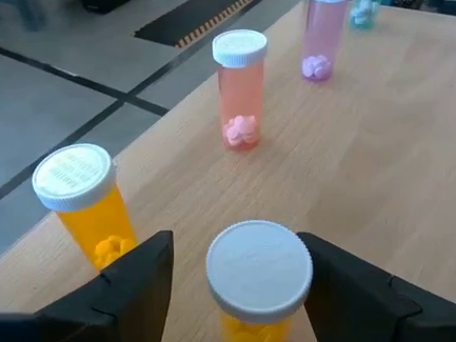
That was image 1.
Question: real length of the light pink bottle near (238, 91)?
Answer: About 7 cm

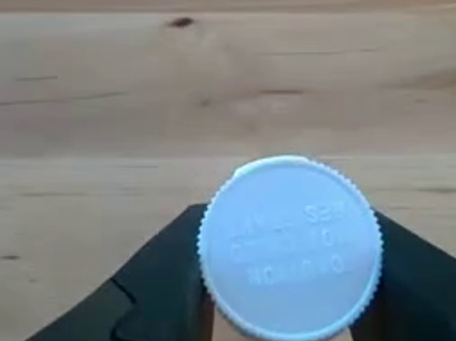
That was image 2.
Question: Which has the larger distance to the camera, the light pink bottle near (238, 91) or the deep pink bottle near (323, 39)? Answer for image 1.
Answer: The deep pink bottle

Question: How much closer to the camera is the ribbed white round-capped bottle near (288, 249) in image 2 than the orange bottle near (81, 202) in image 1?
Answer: 3 cm

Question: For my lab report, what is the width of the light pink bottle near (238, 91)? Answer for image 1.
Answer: About 2 cm

